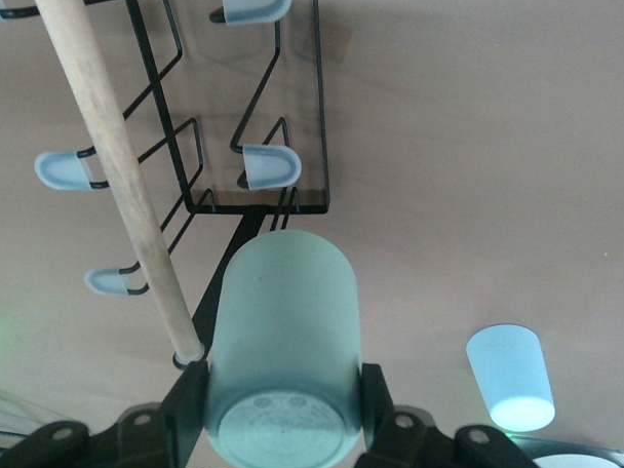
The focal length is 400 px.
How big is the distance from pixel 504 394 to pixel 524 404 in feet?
0.06

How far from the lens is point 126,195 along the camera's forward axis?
0.536 feet

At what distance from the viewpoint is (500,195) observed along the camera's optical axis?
33.1 centimetres

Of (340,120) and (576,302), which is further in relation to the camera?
(576,302)

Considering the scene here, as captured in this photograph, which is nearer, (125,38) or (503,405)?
(125,38)

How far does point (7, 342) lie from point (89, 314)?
0.17 metres

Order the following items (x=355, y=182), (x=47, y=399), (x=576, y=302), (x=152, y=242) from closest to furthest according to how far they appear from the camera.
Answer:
(x=152, y=242) → (x=355, y=182) → (x=576, y=302) → (x=47, y=399)

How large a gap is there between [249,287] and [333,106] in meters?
0.19

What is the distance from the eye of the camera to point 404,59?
280 millimetres

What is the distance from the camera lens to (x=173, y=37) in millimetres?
290

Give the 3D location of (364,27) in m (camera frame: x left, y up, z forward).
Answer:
(-0.036, 0.142, 0.271)

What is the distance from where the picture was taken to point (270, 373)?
0.13 meters

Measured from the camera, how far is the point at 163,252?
0.608 ft

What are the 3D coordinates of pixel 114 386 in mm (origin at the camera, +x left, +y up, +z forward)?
(292, -225, 581)

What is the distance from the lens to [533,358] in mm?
386

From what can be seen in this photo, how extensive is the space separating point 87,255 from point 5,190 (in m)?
0.10

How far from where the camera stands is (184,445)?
12.5 cm

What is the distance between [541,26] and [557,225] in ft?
0.54

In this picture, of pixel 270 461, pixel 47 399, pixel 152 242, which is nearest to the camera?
pixel 270 461

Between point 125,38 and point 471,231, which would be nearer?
point 125,38

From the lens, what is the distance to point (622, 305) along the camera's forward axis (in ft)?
1.25

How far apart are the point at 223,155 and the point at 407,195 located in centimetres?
16.2

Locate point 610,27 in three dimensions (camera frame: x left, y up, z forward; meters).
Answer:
(-0.192, 0.133, 0.254)
